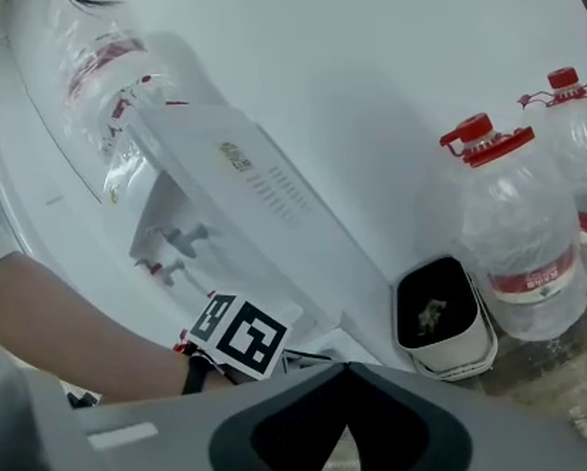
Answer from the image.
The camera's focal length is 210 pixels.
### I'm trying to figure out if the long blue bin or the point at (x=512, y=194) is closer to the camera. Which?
not in view

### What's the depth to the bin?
approx. 41 cm

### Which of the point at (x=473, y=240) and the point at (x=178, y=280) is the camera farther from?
the point at (x=178, y=280)

